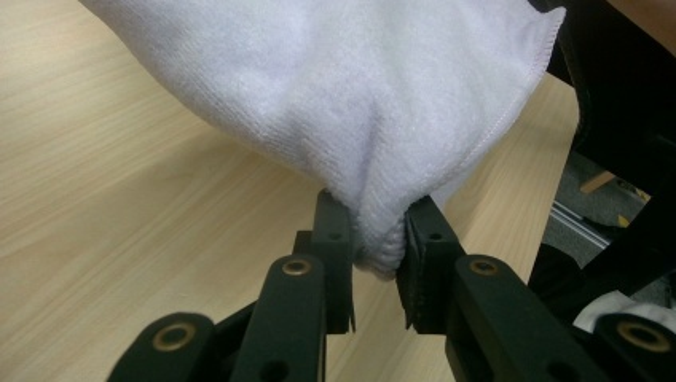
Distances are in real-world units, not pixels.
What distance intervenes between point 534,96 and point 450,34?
0.361 meters

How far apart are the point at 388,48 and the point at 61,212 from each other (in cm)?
21.4

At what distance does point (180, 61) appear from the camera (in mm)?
94

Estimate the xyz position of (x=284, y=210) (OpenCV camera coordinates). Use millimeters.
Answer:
(-38, 14, 244)

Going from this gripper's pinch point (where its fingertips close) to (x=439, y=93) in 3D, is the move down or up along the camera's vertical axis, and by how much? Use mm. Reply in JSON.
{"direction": "up", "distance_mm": 35}

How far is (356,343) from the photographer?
0.206 meters

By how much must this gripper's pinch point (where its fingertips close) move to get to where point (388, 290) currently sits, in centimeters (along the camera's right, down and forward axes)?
(2.4, 5.9, 11.6)

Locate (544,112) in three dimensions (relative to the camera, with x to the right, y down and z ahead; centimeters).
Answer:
(24.2, -9.3, 40.3)

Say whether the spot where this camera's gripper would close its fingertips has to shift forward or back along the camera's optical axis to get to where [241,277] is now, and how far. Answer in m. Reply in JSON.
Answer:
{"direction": "forward", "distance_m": 0.097}

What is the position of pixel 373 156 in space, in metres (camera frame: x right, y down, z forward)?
(0.009, -0.009, 0.093)

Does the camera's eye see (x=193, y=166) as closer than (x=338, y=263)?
No

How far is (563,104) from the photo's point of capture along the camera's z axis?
0.425 m

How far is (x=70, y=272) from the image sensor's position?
0.617ft

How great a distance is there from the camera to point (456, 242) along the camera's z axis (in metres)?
0.078

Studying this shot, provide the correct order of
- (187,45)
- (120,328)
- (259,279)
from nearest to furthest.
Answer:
(187,45) < (120,328) < (259,279)

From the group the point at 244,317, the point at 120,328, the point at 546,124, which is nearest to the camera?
the point at 244,317

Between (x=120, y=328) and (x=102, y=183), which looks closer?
(x=120, y=328)

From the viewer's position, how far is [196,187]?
0.777 ft

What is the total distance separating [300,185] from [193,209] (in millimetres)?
76

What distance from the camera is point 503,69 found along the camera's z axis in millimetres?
132

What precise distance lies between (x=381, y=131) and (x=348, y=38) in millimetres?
30

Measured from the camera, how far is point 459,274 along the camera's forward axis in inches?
2.69

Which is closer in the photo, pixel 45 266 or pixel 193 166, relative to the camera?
pixel 45 266

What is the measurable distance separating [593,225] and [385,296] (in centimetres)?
133.3

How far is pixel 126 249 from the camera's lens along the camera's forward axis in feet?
0.664

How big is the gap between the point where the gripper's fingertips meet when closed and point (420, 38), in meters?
0.060

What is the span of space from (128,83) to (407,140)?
268 millimetres
